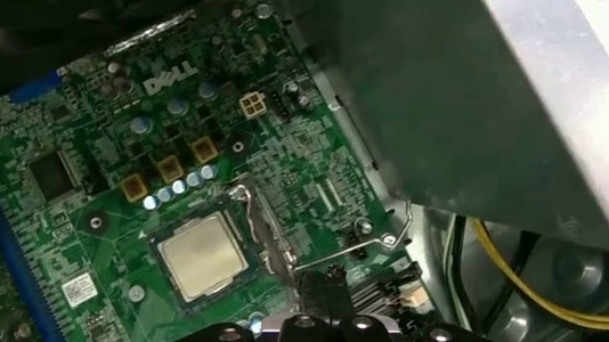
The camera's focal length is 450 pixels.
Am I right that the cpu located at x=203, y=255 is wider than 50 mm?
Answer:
no
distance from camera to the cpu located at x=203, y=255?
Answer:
approx. 21.1 cm
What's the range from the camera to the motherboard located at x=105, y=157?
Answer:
approx. 21.7 cm
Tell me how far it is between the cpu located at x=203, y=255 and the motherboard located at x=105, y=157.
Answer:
approx. 6.7 cm
